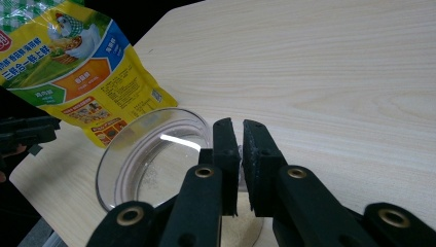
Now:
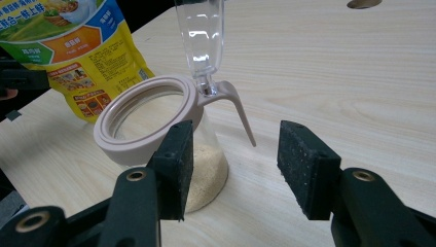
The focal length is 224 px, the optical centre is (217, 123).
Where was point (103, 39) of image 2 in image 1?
[112, 68]
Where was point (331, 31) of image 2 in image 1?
[347, 16]
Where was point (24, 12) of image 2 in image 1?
[30, 57]
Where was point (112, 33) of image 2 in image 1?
[120, 60]
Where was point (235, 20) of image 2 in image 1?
[238, 16]
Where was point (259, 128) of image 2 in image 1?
[290, 139]
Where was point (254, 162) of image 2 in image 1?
hidden
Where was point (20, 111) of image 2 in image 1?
[40, 145]
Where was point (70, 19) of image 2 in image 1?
[76, 55]
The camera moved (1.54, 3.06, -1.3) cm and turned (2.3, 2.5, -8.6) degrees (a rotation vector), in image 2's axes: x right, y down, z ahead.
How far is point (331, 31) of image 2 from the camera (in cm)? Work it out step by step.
In image 1: (347, 16)
Lens distortion: small
Corrected for the turn = (347, 16) rotated by (-2.3, -2.5, 8.6) degrees = (345, 48)
Shift in y = 48 - 31 = 17 px
Pixels from centre = 48 - 123 = -75 px
Depth = (focal length * move down - pixels from centre * move ahead) / shift = (224 * 3.06 - (-75) * (-1.3)) / 17 = (685.44 - 97.5) / 17 = 587.94 / 17 = 34.6 cm
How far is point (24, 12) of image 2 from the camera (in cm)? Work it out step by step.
In image 1: (30, 57)
Lens distortion: small
Corrected for the turn = (30, 57) rotated by (-2.3, -2.5, 8.6) degrees = (27, 36)
Shift in y = 36 - 12 = 24 px
Pixels from centre = 36 - 123 = -87 px
Depth = (focal length * move down - pixels from centre * move ahead) / shift = (224 * 3.06 - (-87) * (-1.3)) / 24 = (685.44 - 113.1) / 24 = 572.34 / 24 = 23.8 cm
